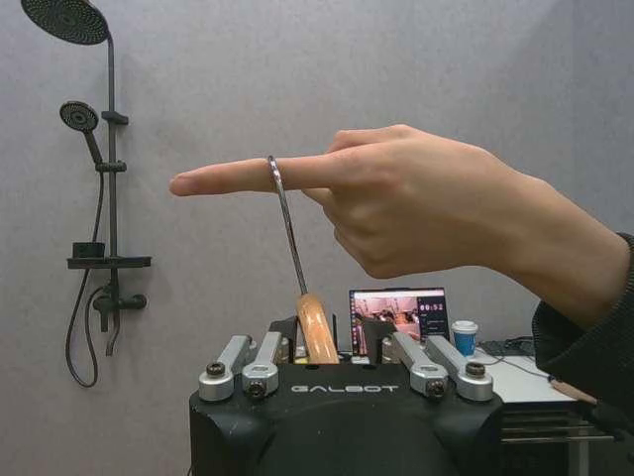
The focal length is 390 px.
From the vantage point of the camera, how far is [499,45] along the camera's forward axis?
1.51m

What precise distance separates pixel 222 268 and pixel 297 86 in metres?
0.77

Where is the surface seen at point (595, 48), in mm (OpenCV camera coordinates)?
(1016, -690, 1383)

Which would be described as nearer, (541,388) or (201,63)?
(541,388)

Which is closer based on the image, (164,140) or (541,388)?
(541,388)

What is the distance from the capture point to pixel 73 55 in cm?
149.9

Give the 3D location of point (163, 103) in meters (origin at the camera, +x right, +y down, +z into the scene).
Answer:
(-0.584, -0.532, 1.504)

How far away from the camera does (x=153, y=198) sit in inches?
59.30

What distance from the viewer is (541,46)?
1505 mm

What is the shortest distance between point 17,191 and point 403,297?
5.031ft

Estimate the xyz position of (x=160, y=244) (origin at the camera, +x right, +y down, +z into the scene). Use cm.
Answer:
(-59.5, 1.8, 150.7)

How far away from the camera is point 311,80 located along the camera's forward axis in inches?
59.25

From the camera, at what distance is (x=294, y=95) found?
1505mm

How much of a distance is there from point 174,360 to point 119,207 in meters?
0.64

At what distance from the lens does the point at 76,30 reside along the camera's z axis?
119.2cm

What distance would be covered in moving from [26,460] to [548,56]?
102.00 inches

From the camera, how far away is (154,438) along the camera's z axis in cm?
150.9

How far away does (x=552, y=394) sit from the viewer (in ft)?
3.40

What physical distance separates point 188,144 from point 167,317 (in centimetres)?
68.3

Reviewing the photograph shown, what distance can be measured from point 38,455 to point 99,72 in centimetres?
152.2

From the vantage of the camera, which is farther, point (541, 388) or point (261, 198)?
point (261, 198)
